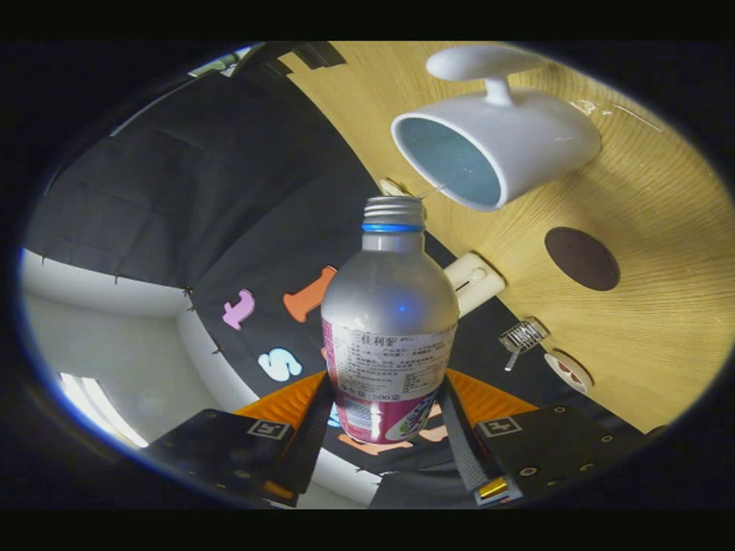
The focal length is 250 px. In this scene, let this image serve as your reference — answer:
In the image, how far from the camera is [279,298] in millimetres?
969

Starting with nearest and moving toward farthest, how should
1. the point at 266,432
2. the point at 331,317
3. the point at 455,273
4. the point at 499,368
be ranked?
the point at 266,432
the point at 331,317
the point at 455,273
the point at 499,368

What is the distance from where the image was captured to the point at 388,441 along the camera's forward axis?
0.11 m

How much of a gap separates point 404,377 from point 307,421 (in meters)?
0.05

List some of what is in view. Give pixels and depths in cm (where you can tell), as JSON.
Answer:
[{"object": "cup", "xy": [494, 142]}, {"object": "wooden table", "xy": [669, 253]}, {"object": "bottle", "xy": [390, 322], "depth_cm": 8.9}, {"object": "dark round coaster", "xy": [582, 258]}]

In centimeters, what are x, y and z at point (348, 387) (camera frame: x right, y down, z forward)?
(-0.9, 5.9, 10.5)

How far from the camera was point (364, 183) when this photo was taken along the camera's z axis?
90.0 centimetres

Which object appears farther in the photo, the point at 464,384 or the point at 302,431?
the point at 464,384

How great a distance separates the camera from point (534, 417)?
61 millimetres

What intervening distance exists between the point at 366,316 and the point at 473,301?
1.503ft

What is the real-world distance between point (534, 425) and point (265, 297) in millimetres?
1047

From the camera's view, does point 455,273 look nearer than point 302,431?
No

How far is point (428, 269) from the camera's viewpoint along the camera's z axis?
100 millimetres

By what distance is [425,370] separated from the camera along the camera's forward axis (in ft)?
0.32

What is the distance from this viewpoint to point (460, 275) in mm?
500

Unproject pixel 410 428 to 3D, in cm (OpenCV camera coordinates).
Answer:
(2.3, 9.4, 11.0)

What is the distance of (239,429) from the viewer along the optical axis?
65 mm

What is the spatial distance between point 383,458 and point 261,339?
2.621 ft
